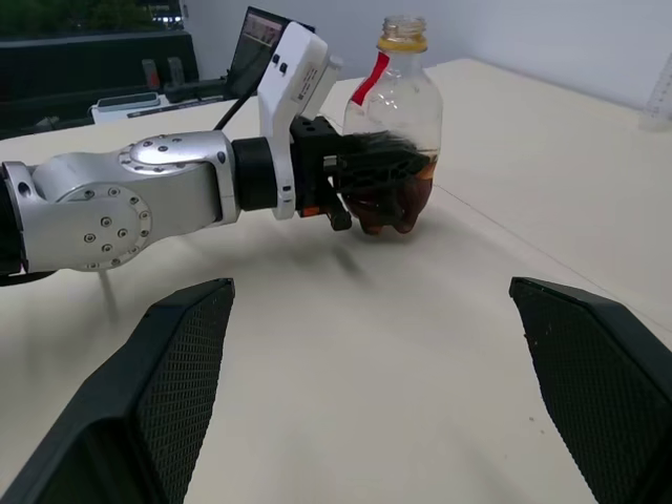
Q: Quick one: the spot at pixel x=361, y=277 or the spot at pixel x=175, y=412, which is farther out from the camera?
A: spot at pixel x=361, y=277
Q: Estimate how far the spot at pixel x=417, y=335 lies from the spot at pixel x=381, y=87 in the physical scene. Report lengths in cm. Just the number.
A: 16.3
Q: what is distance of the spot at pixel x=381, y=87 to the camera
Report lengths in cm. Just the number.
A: 27.5
